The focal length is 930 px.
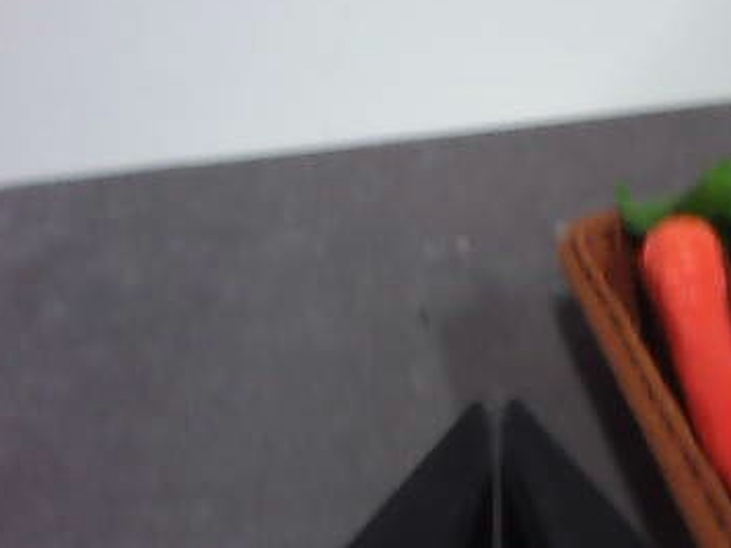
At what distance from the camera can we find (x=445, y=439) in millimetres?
112

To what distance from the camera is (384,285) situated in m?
0.55

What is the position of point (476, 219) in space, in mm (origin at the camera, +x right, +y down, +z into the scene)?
(73, -36, 612)

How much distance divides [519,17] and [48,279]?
382 mm

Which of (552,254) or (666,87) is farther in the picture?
(666,87)

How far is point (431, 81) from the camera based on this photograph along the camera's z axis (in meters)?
0.73

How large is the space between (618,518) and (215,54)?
0.67 m

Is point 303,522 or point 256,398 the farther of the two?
point 256,398

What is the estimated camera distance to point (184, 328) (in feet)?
1.77

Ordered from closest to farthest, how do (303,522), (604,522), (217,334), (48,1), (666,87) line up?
(604,522)
(303,522)
(217,334)
(48,1)
(666,87)

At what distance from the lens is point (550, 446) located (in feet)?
0.35

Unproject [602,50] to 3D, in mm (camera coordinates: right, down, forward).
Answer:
(188, -179, 722)

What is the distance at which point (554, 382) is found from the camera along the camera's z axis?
44.5cm

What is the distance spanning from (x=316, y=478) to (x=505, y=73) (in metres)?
0.42

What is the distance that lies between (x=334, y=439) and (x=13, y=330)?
23.0 cm

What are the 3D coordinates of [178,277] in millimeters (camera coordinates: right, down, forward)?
(-113, 1, 597)

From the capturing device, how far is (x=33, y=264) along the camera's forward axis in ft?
2.10

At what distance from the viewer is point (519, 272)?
0.54 metres

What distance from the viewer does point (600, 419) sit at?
41.5cm

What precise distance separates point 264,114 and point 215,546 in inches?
16.61

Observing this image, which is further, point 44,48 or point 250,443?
point 44,48

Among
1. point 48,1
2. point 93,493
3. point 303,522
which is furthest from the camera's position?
point 48,1

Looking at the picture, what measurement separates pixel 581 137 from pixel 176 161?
1.048 ft
